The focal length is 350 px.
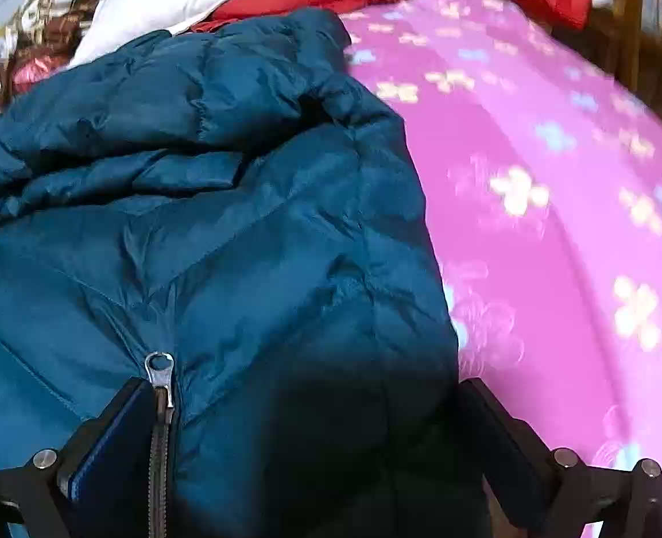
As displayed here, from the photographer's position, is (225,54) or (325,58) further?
(325,58)

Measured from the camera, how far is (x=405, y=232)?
12.5 cm

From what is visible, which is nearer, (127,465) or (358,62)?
(127,465)

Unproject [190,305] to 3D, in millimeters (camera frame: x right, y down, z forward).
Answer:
(-49, 13, 118)

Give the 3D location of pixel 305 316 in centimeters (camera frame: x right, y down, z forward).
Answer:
(-0.8, 1.4, 10.8)

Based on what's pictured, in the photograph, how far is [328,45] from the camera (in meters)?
0.21

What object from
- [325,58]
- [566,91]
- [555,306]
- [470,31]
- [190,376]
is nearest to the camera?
[190,376]

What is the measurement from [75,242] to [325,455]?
0.490 ft

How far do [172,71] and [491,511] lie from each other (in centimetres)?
24.0

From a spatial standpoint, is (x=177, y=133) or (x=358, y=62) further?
(x=358, y=62)

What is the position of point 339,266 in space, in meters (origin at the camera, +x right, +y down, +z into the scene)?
(0.003, -0.001, 0.115)

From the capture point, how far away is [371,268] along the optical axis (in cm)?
11.6

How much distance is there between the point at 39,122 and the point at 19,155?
0.02 meters

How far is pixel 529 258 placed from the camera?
0.15 metres

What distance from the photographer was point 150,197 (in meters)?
0.16

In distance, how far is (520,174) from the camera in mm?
185

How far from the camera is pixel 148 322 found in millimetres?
117

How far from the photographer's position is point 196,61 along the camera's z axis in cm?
16.8

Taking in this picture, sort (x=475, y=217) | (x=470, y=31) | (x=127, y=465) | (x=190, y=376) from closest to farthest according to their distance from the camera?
(x=127, y=465) → (x=190, y=376) → (x=475, y=217) → (x=470, y=31)

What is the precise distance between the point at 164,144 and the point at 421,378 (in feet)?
0.49

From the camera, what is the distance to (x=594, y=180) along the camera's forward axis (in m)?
0.18

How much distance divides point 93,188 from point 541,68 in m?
0.44

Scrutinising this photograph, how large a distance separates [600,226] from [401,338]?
15.4 cm
